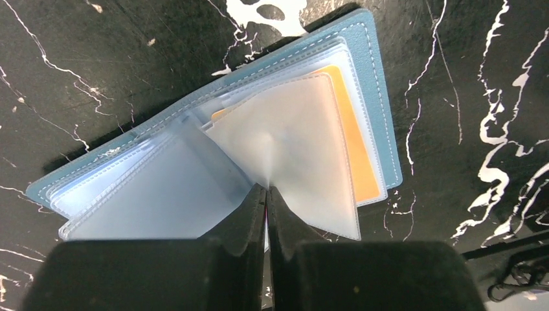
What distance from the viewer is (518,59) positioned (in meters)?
0.125

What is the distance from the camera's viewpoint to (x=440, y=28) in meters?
0.110

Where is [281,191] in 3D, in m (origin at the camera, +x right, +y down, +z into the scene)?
(0.006, 0.016, 0.139)

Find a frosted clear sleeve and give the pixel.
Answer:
(297, 142)

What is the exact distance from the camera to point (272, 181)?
5.28 inches

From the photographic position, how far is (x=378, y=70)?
4.55 inches

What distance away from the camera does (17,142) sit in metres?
0.113

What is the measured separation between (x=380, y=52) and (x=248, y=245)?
0.302 feet

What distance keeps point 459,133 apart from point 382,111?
0.188ft

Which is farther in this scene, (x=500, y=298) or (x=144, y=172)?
(x=500, y=298)

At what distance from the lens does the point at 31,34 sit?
90 millimetres

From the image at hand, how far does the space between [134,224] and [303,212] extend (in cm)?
8.6

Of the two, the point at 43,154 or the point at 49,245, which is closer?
the point at 43,154

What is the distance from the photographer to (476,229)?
22.3 cm

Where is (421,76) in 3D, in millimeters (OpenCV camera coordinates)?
(68, -36, 123)

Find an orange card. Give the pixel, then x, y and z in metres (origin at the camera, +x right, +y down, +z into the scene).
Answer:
(353, 130), at (0.038, -0.012, 0.125)

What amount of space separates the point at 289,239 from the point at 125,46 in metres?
0.085

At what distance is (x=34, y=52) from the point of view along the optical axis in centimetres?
9.3

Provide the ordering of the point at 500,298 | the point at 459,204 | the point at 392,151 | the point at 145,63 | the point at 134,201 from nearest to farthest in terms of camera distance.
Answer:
the point at 145,63 → the point at 134,201 → the point at 392,151 → the point at 459,204 → the point at 500,298
